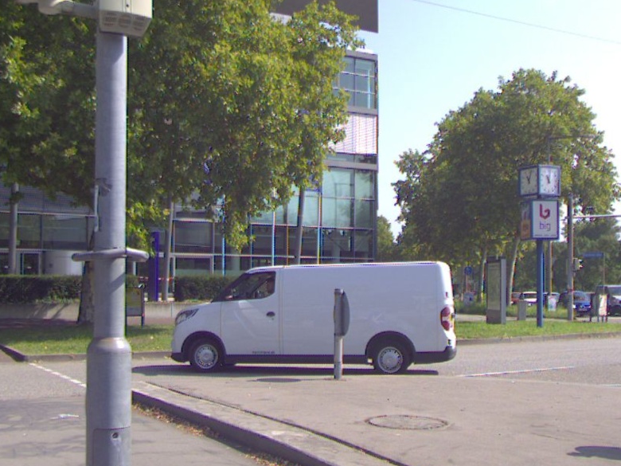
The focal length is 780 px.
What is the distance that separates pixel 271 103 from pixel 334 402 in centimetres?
1328

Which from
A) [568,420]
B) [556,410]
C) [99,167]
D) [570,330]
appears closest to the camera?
[99,167]

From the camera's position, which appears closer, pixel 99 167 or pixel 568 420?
pixel 99 167

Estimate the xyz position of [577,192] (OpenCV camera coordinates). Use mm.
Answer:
(16890, -2457, 51231)

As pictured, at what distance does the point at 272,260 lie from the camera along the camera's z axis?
13.8m

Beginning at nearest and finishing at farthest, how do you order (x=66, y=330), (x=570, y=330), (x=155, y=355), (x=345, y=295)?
1. (x=345, y=295)
2. (x=155, y=355)
3. (x=66, y=330)
4. (x=570, y=330)

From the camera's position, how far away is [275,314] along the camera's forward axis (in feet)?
44.5

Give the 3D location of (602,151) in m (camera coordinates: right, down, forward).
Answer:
(19.24, -5.14, 53.72)

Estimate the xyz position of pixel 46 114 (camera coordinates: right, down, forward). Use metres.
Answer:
(-6.50, -2.80, 18.97)

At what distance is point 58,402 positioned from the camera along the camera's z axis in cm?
884

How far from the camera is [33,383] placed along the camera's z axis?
10901 millimetres

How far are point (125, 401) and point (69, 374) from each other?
146 inches

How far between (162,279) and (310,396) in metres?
32.6

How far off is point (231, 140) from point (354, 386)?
1485 centimetres

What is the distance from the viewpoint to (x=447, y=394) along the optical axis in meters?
8.88

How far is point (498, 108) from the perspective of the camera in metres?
52.0

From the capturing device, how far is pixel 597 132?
54761 millimetres

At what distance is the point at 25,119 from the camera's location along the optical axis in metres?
18.0

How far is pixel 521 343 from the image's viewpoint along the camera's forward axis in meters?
19.3

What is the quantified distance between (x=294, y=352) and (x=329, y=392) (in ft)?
15.2

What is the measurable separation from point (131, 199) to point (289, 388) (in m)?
10.8

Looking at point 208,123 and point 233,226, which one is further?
point 233,226

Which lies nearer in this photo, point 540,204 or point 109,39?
point 109,39
